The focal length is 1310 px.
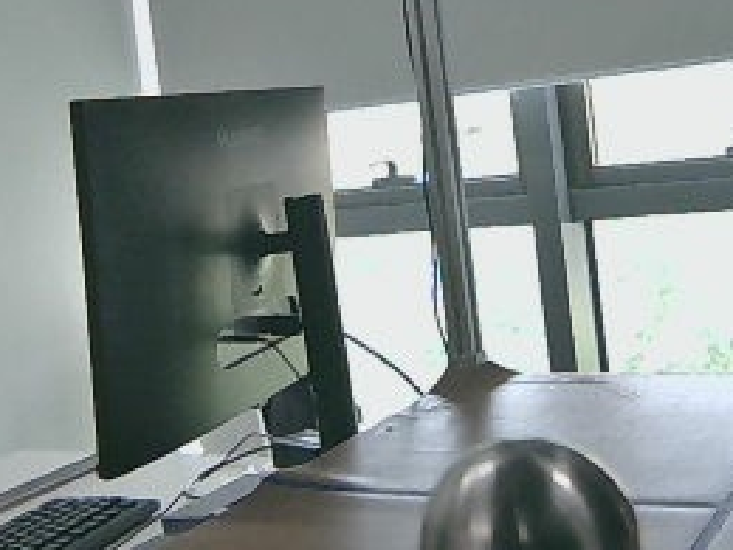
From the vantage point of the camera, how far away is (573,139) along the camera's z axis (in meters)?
2.892

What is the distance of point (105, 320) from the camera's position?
111.2 cm

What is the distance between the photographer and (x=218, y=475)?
158.7 cm

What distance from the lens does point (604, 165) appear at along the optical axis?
9.465 feet

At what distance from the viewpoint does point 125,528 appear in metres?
1.414

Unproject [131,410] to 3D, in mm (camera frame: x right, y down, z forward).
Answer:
(-199, 114, 1144)

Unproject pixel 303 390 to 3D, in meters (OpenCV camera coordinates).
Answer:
(-0.071, 0.129, 1.507)

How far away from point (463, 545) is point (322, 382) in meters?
1.194

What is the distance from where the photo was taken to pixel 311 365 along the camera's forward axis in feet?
4.411

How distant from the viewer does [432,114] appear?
1.435 m

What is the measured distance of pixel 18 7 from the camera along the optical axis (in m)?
2.733

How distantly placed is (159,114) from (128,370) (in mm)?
233

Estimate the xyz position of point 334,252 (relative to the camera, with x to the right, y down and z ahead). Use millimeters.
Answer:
(-33, -23, 1341)

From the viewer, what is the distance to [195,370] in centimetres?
124.2
